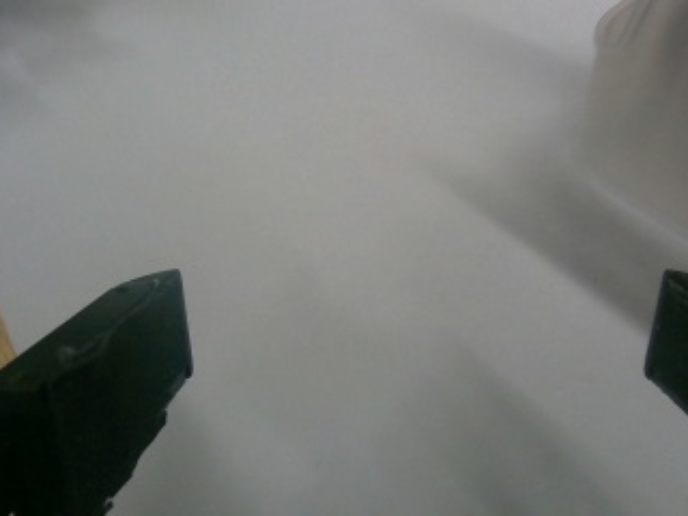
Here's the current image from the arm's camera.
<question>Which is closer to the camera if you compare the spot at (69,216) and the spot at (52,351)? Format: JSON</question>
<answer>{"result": "spot at (52,351)"}</answer>
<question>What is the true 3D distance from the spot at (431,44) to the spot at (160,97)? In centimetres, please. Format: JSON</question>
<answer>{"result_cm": 13.8}</answer>
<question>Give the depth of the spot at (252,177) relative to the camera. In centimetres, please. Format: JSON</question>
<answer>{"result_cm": 19.8}</answer>
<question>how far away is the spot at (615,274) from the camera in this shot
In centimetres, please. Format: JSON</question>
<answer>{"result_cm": 15.1}</answer>
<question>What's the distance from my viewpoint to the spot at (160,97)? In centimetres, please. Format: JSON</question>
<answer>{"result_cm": 23.7}</answer>
